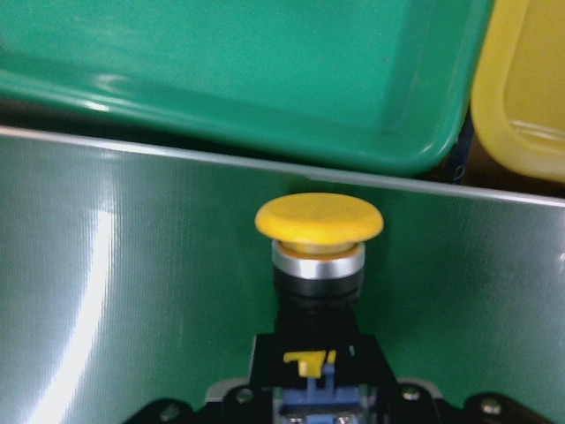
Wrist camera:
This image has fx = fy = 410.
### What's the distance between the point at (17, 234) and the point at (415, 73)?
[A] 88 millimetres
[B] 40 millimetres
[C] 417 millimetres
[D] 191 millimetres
[D]

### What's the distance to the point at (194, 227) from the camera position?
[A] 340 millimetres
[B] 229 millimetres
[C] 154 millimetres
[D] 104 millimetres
[C]

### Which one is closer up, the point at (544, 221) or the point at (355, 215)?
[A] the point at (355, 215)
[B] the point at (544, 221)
[A]

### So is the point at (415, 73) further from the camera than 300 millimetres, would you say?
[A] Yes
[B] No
[B]

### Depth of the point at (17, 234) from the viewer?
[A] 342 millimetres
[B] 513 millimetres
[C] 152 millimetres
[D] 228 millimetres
[C]

